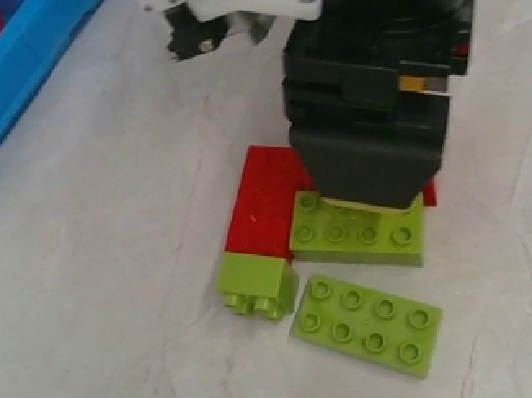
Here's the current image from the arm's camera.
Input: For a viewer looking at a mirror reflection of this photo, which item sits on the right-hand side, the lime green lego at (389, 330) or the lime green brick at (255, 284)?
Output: the lime green brick
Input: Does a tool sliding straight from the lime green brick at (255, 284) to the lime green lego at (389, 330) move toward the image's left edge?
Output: no
